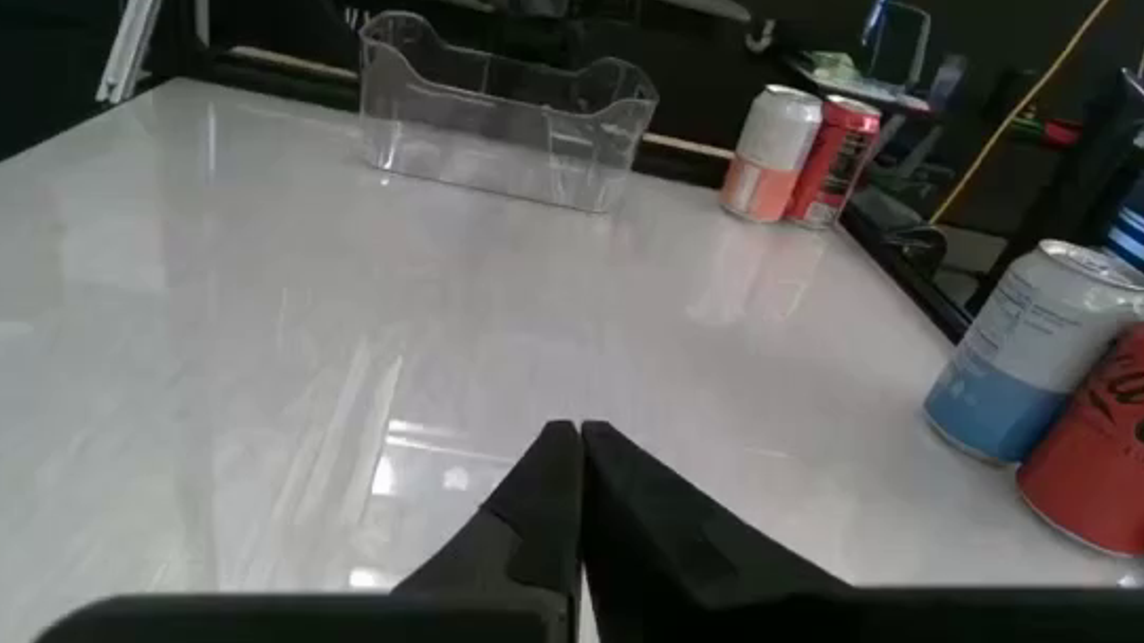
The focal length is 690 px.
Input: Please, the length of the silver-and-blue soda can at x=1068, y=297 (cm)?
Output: close to 12.7 cm
